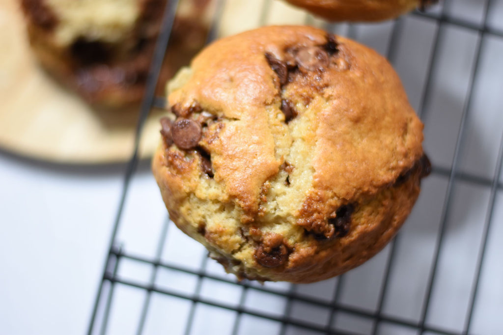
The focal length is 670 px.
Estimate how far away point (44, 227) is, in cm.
25.8
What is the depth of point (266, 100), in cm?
18.3
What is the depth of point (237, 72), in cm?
18.6
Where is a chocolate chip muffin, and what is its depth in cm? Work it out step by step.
Location: (289, 153)
Opposite edges: (162, 132), (424, 175)
Size in pixels = sqrt((424 - 162)**2 + (175 - 132)**2) = 266 px
True size ~ 7.3 cm
Distance = focal length * true size / size in pixels = 670 * 7.3 / 266 = 18.4 cm
